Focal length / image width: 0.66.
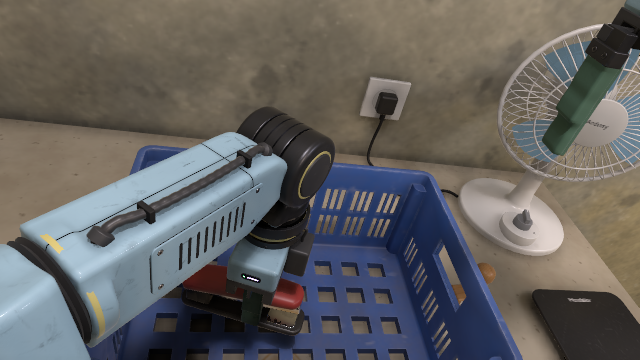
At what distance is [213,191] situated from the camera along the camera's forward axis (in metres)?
0.273

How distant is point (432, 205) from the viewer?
0.594 metres

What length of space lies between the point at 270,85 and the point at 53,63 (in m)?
0.372

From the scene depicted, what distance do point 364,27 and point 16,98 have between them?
63.5cm

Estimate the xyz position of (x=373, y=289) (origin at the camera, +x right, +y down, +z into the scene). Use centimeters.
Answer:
(8.0, 16.4, 64.2)

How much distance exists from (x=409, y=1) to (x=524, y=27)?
22.7cm

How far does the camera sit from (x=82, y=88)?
0.773 meters

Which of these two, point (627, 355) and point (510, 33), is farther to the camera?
point (510, 33)

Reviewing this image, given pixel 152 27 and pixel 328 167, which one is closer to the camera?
pixel 328 167

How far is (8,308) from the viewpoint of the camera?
17.7 cm

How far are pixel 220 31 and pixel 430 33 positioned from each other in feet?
1.215

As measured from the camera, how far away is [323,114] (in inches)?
33.78

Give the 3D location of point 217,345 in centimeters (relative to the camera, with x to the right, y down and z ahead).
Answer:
(-12.5, 20.2, 52.4)

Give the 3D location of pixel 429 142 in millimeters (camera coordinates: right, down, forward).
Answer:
(237, -81, 930)

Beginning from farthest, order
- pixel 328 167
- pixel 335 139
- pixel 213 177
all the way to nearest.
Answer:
pixel 335 139 > pixel 328 167 > pixel 213 177

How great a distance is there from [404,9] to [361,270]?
1.468 ft

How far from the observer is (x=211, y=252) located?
11.69 inches

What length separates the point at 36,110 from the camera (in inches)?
31.13

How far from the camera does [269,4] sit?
71.2 cm

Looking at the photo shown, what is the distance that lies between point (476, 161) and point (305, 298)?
1.852 ft

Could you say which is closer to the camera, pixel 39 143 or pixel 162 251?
pixel 162 251

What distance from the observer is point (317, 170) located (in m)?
0.354

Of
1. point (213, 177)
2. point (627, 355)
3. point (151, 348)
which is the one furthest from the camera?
point (627, 355)
